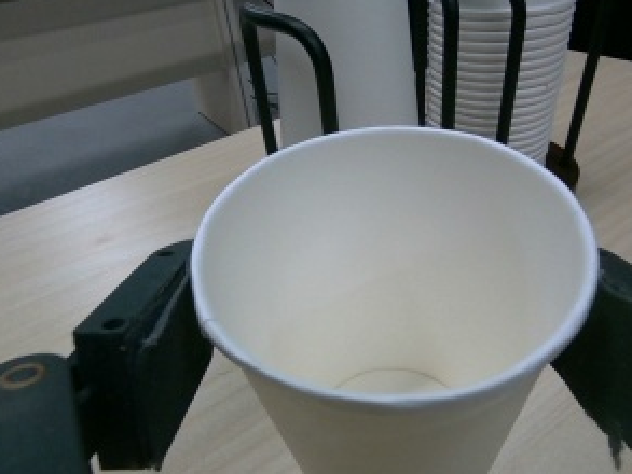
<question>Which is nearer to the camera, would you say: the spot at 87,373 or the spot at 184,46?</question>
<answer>the spot at 87,373</answer>
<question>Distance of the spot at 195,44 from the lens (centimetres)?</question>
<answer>155.9 cm</answer>
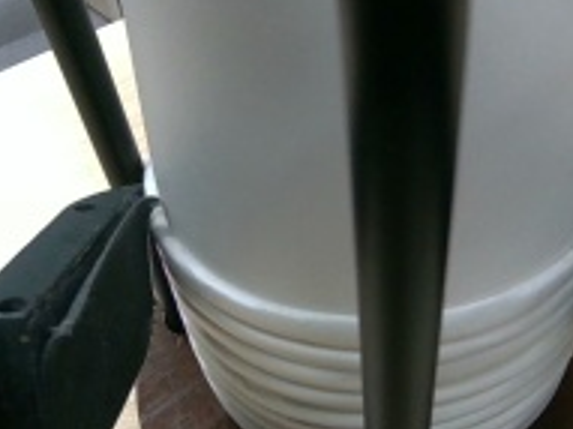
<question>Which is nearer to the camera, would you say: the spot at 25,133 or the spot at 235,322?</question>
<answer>the spot at 235,322</answer>
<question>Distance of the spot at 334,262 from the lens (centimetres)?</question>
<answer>6.5 cm</answer>
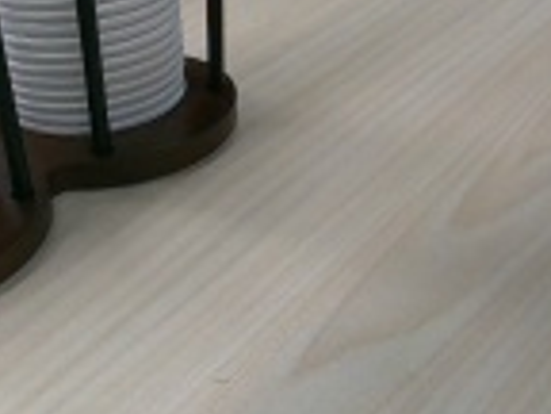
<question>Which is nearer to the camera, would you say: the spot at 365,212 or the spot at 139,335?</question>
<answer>the spot at 139,335</answer>
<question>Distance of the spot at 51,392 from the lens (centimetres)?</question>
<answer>20.8 cm</answer>
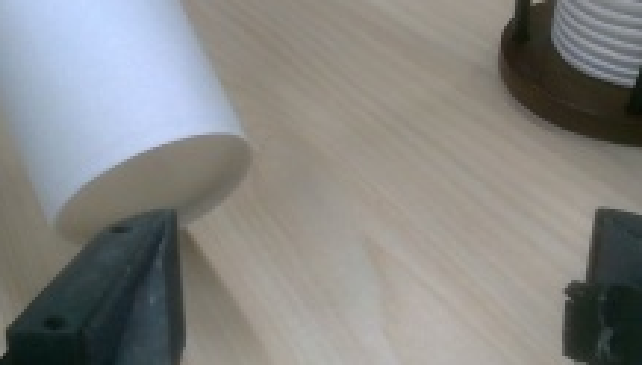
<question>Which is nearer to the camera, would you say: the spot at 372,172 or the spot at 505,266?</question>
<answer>the spot at 505,266</answer>
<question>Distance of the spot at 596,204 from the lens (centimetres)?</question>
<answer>21.7 cm</answer>
